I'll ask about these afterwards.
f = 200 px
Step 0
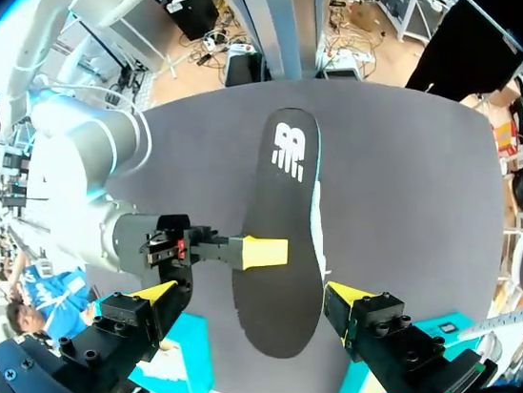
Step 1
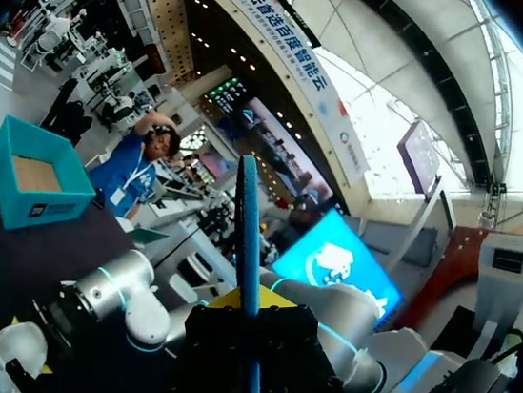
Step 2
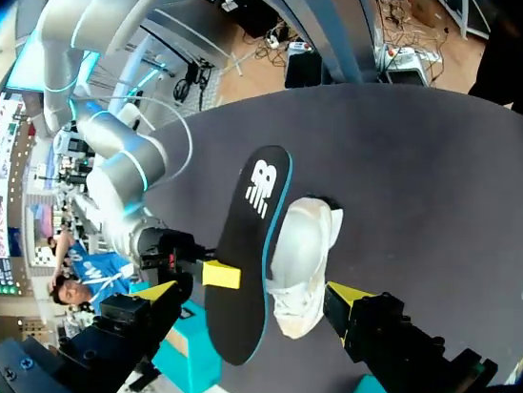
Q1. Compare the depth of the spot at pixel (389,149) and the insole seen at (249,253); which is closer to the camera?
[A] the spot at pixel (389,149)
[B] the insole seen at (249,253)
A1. [B] the insole seen at (249,253)

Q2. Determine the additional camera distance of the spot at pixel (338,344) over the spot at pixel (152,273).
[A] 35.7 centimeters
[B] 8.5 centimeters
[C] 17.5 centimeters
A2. [B] 8.5 centimeters

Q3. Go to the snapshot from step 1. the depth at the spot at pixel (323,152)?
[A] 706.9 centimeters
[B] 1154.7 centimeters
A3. [A] 706.9 centimeters

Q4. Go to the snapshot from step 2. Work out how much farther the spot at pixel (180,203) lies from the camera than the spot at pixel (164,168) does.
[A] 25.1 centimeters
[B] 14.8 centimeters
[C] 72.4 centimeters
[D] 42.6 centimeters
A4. [A] 25.1 centimeters

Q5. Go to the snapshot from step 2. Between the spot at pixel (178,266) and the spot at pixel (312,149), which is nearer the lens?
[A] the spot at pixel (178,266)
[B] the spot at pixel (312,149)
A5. [A] the spot at pixel (178,266)

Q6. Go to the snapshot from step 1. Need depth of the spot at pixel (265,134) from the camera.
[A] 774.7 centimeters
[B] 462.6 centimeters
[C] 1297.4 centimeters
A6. [A] 774.7 centimeters

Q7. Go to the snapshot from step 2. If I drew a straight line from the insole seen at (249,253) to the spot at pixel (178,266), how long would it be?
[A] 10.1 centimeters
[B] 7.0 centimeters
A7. [A] 10.1 centimeters

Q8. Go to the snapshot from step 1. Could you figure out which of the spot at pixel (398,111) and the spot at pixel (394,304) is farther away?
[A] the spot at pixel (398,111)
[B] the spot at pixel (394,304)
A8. [A] the spot at pixel (398,111)

